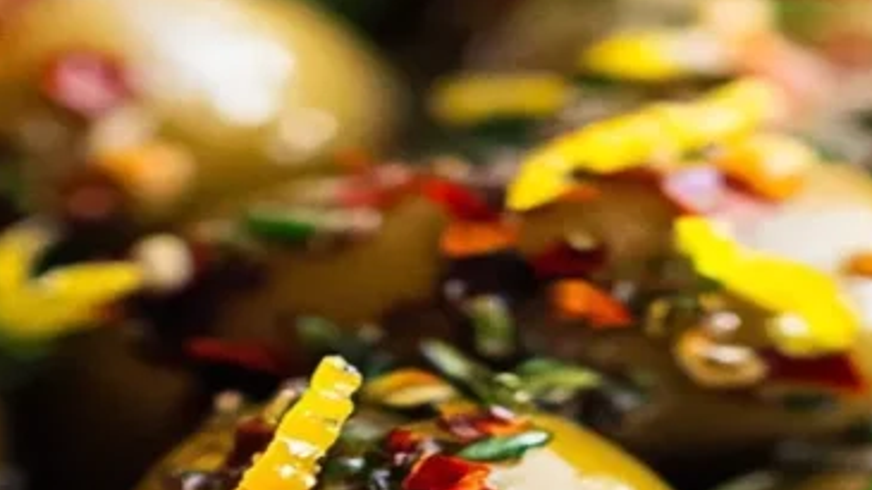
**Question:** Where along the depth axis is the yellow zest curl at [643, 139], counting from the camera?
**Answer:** approximately 14.9 cm

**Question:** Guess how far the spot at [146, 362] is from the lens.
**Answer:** approximately 15.5 cm

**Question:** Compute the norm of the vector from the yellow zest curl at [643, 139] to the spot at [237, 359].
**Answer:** approximately 1.8 cm

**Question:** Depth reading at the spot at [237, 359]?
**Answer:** approximately 15.2 cm

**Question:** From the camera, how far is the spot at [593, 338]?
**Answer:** approximately 14.7 cm

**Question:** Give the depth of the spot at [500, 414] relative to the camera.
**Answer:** approximately 14.2 cm

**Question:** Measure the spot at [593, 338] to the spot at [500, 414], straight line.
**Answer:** approximately 0.7 cm

